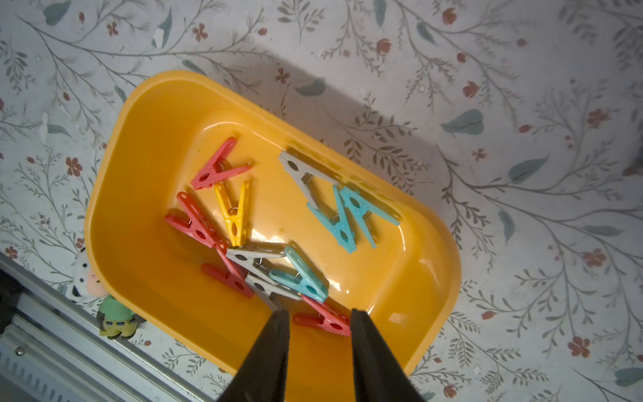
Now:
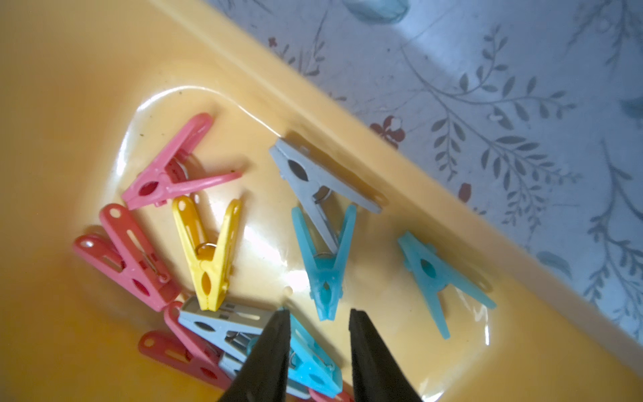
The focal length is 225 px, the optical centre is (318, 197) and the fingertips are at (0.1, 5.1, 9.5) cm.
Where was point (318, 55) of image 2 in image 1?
[283, 112]
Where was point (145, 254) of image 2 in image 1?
[201, 217]
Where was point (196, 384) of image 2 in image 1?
[231, 292]
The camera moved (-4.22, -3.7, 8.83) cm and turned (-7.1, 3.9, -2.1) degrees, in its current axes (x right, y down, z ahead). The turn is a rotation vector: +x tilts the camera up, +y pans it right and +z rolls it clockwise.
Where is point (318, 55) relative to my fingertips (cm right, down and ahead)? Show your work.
Same point in image 1: (283, 112)
Lens distortion: small
Corrected for the turn = (283, 112) rotated by (7.1, -3.9, 2.1) degrees = (268, 75)
Parallax in x = 268 - 318 = -50 px
Pixels from centre = 268 - 318 = -50 px
Depth = (focal length · move right - pixels from centre · move ahead) / parallax = (225 · (-4.22) - (-50) · 8.83) / (-50) = (-949.5 - (-441.5)) / (-50) = -508 / (-50) = 10.2 cm
Right of the camera ≈ 0.0 cm
Down from the camera ≈ -6.0 cm
From the fingertips = (right, down, depth) - fingertips = (0.0, -6.0, 10.2) - (0.1, 5.1, 9.5) = (-0.1, -11.1, 0.7) cm
Between the fingers? no
